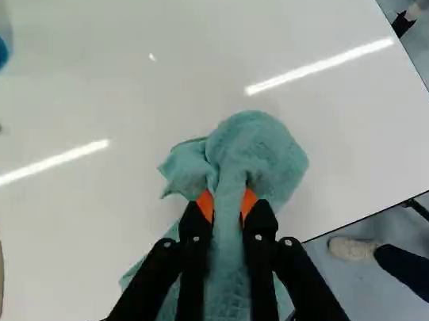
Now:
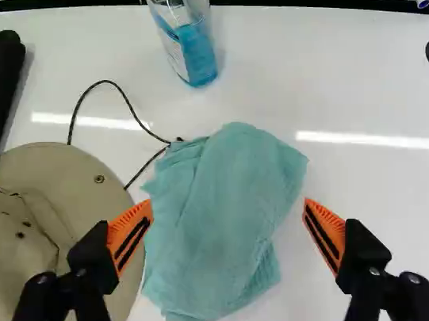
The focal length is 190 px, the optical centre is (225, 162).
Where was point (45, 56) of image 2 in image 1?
out of view
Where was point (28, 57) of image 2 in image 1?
out of view
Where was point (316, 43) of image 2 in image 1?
out of view
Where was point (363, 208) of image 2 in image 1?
[166, 113]
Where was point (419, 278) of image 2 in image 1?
on the gripper
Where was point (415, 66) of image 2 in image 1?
out of view
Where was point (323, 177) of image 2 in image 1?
[124, 102]
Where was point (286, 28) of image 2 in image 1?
out of view
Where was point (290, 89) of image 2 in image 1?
[75, 34]
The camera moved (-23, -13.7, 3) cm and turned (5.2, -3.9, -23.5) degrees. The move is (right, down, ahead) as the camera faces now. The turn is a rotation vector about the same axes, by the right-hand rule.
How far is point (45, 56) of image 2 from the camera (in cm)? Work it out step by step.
Same point in image 1: out of view, so can't triangulate
Depth by eye ≈ 33.0 cm
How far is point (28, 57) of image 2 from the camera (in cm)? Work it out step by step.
Same point in image 1: out of view, so can't triangulate
Depth by eye ≈ 33.1 cm
